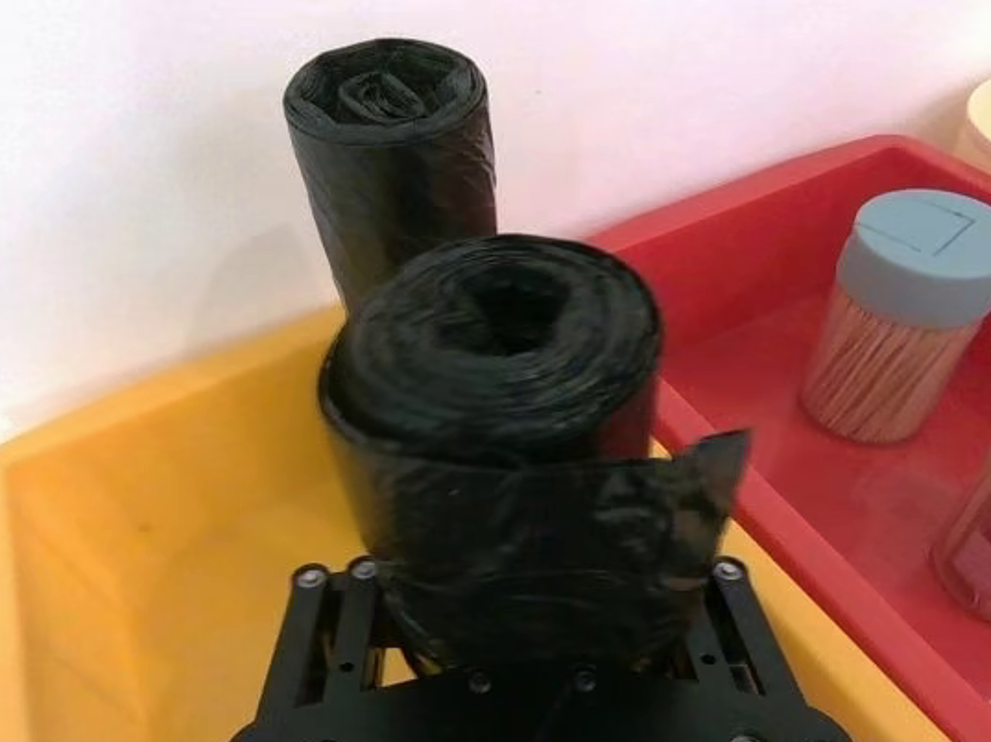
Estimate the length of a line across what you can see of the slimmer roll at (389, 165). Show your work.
Actual span ≈ 4.2 cm
Opposite edges: (307, 190), (491, 136)
Apparent span = √((491 - 307)² + (190 - 136)²) = 192 px
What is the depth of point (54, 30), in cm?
17.4
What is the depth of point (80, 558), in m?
0.246
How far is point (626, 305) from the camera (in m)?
0.099
